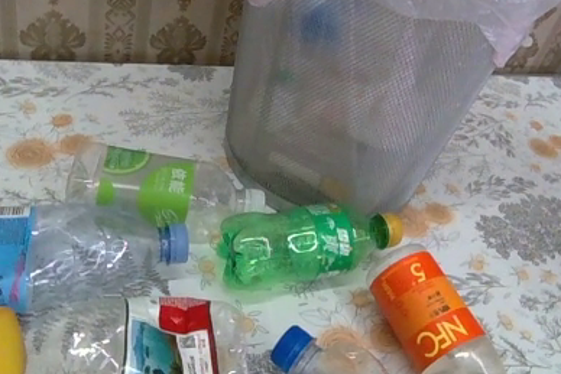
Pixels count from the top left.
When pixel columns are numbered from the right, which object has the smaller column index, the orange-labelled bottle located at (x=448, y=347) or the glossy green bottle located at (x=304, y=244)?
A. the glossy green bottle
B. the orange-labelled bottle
B
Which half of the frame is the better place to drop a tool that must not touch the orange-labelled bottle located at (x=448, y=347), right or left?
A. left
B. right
A
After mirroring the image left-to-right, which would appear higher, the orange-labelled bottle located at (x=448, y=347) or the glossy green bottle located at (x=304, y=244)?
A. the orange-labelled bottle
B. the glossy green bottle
B
